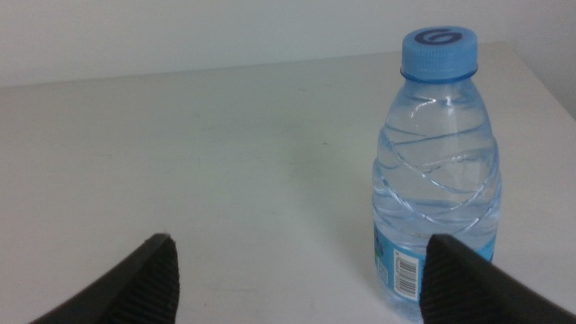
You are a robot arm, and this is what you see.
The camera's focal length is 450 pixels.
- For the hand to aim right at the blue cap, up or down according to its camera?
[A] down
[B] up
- B
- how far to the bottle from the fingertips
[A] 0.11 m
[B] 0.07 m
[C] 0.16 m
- A
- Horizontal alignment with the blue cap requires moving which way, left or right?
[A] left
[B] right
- B
